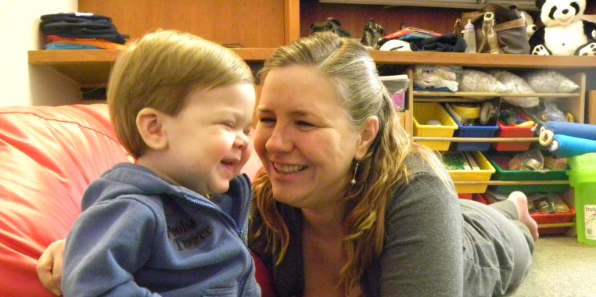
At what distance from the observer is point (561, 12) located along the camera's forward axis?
7.23 ft

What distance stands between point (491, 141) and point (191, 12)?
1.57 metres

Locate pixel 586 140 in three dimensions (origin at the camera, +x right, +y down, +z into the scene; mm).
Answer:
(1212, -35, 1935)

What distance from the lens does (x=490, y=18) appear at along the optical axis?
2.13 meters

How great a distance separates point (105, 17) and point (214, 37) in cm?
62

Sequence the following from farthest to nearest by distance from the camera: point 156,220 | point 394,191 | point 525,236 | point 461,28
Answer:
point 461,28 > point 525,236 > point 394,191 > point 156,220

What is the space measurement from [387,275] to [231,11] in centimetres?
177

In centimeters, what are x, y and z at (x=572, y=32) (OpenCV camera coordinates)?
(131, -55, 219)

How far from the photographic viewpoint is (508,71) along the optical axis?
219cm

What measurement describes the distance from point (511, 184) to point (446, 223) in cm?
136

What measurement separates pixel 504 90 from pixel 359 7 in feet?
3.09

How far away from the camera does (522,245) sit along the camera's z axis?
1.46 metres

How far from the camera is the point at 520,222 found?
5.58 ft

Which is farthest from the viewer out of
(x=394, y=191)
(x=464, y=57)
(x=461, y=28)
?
(x=461, y=28)

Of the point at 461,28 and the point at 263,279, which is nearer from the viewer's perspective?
the point at 263,279

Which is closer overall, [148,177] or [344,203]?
[148,177]

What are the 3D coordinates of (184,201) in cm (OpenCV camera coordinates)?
(-17, 8, 71)

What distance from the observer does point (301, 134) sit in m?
0.90

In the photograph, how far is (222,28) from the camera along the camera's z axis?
234 centimetres

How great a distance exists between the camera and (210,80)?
707 millimetres

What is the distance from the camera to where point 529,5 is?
2.64 metres

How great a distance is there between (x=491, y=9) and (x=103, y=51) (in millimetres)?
1746

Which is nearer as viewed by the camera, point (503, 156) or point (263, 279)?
point (263, 279)
